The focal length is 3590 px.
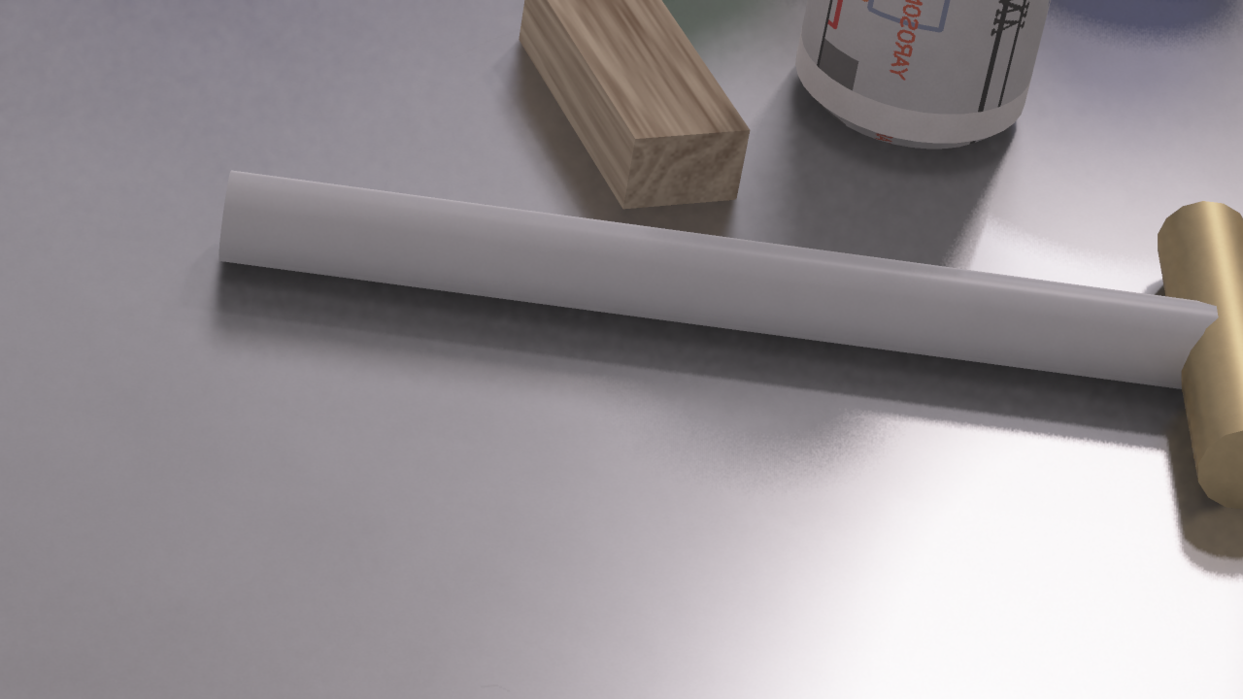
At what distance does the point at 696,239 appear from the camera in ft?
3.22

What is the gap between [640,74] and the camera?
105.1cm

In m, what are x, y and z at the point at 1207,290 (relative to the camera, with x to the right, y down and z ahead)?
(0.163, -0.016, 1.000)

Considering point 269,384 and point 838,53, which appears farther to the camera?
point 838,53

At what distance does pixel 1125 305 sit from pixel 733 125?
12.8 centimetres

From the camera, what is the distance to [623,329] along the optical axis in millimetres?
987

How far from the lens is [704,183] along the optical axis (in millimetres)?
1041

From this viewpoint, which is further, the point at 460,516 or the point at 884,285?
the point at 884,285

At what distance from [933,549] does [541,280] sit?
0.437ft

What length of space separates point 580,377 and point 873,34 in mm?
164

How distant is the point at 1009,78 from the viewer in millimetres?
1077

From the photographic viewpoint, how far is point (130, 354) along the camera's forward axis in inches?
37.21

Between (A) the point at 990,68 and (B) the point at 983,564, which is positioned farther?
(A) the point at 990,68

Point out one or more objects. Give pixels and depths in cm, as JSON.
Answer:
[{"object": "hammer", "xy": [790, 289], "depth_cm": 97.8}]

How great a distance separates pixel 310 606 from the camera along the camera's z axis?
0.87 metres

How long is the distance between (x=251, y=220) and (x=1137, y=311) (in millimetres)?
243

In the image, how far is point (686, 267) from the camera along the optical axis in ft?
3.20

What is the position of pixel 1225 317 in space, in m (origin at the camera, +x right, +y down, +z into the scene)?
(0.166, -0.009, 0.988)
